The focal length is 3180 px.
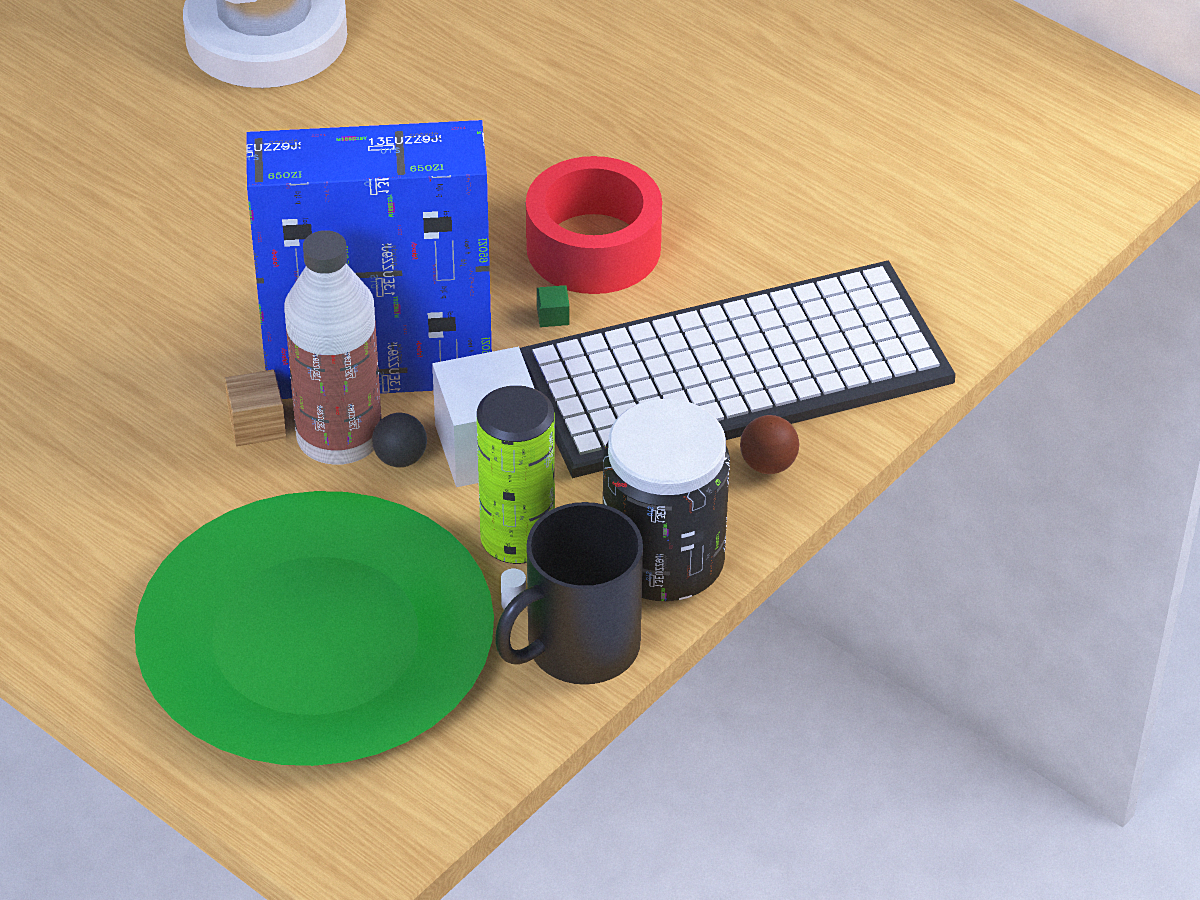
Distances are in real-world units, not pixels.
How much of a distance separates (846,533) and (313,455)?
1087 mm

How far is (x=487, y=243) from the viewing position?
2.258 metres

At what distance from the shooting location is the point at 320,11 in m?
2.612

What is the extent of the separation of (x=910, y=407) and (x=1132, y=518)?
67.4 centimetres

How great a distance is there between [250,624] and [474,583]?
15.8 centimetres

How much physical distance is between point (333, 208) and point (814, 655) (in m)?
1.320

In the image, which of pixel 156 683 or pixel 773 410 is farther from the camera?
pixel 773 410

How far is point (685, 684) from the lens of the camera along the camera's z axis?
3384 millimetres

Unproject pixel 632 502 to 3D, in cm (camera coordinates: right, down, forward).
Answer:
(2.2, 3.6, 215.2)

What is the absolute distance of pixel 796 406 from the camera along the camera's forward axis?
2.335 metres

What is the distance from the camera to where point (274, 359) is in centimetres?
232.5

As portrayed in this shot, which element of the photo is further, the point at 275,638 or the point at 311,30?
the point at 311,30

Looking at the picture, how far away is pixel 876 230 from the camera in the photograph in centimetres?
248.6

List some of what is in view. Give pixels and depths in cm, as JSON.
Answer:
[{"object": "ball", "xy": [769, 444], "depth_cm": 227.7}, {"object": "can", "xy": [514, 468], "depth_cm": 216.9}]

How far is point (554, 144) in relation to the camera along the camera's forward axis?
2554mm

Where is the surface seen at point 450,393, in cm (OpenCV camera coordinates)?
(-10.7, -4.0, 227.2)

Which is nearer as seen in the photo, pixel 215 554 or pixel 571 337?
pixel 215 554

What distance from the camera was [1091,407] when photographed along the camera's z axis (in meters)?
2.915
